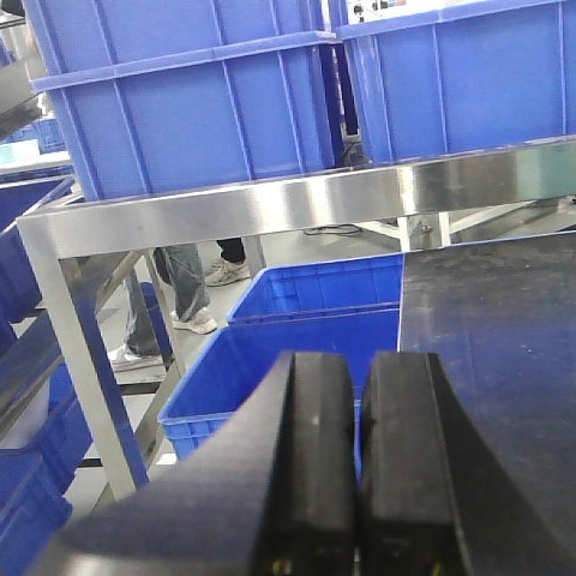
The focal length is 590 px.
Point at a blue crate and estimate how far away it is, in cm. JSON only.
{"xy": [235, 113], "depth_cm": 69.3}
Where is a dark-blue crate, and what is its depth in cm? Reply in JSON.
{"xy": [19, 509], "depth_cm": 108.9}
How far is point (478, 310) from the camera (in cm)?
52.2
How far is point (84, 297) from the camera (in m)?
0.765
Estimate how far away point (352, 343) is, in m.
1.178
